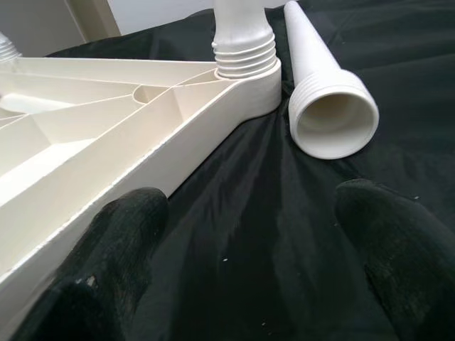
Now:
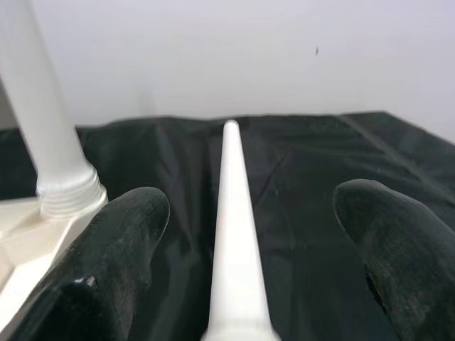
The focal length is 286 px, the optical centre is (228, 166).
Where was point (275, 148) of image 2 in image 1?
[339, 17]
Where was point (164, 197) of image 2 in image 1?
on the gripper
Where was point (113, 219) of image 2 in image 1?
on the gripper
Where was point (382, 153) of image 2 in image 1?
out of view
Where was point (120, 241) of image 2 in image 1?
on the gripper
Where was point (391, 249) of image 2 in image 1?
on the gripper
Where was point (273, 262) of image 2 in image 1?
hidden
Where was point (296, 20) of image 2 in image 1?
out of view
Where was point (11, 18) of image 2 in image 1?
out of view
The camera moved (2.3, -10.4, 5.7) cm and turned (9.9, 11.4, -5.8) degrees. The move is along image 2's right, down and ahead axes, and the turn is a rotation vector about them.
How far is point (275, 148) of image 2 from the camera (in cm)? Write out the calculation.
In image 1: (339, 17)
Lens distortion: small
Without the rotation = (339, 17) rotated by (-9.9, -11.4, 5.8) degrees = (283, 89)
Parallax in y = 89 - 148 = -59 px
Pixels from centre = 89 - 166 = -77 px
Depth = (focal length * move down - pixels from centre * move ahead) / parallax = (286 * (-10.4) - (-77) * 5.7) / (-59) = (-2974.4 - (-438.9)) / (-59) = -2535.5 / (-59) = 43.0 cm
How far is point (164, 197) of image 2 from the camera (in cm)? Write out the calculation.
In image 1: it moves with the camera, so can't triangulate
Depth ≈ 10.0 cm
